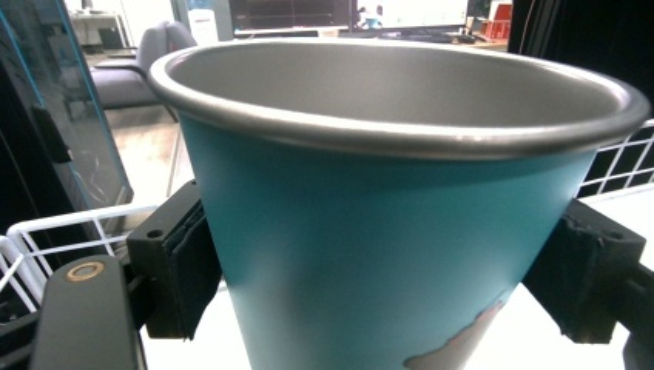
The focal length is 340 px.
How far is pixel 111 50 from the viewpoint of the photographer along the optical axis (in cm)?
379.2

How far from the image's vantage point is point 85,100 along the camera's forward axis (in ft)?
4.483

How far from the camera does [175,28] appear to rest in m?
2.924

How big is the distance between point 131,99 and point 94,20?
1.720 meters

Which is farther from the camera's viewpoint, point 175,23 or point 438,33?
point 175,23

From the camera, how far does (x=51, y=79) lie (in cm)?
112.8

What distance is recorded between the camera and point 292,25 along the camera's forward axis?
1685mm

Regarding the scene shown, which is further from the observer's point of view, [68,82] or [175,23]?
[175,23]

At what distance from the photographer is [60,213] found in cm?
106.9

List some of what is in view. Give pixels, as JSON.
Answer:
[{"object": "teal cup", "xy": [386, 247]}]

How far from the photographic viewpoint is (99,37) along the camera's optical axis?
3.746 metres

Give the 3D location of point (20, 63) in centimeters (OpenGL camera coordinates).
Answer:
(-88.8, 35.2, -96.4)

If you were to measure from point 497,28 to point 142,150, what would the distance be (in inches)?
94.68

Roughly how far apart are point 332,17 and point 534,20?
935mm

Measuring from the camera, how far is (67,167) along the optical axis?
3.665 ft

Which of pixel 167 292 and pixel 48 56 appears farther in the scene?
pixel 48 56

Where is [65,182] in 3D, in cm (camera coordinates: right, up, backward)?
(-85.8, 0.9, -108.8)

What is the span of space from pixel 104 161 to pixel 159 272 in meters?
1.673
